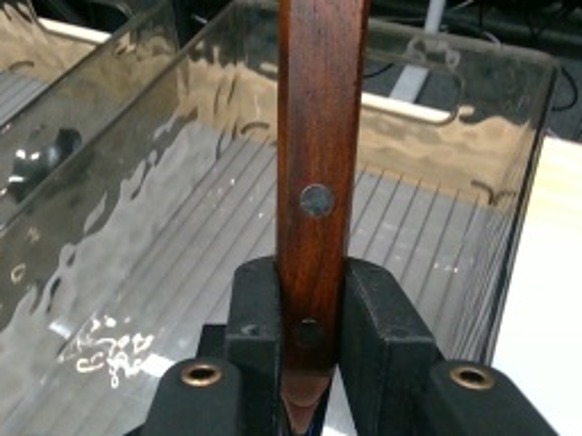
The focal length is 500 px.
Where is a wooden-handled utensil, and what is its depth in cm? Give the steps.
Pixel: (321, 126)
Edges: (277, 260), (345, 261)
Size in the image = sqrt((345 - 277)**2 + (261 - 260)**2) = 68 px
Actual size ~ 1.2 cm
Depth = focal length * actual size / size in the image = 500 * 1.2 / 68 = 8.8 cm
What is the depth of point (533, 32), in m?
1.474
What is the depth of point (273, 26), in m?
0.250
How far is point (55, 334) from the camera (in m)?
0.205
